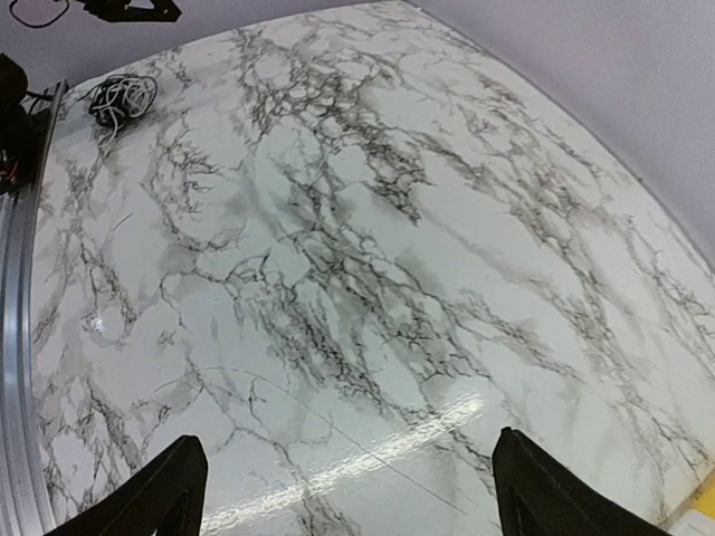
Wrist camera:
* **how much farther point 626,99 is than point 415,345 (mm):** 103
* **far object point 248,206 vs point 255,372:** point 248,206
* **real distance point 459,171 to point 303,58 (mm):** 311
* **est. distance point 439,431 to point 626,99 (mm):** 472
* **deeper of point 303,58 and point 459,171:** point 303,58
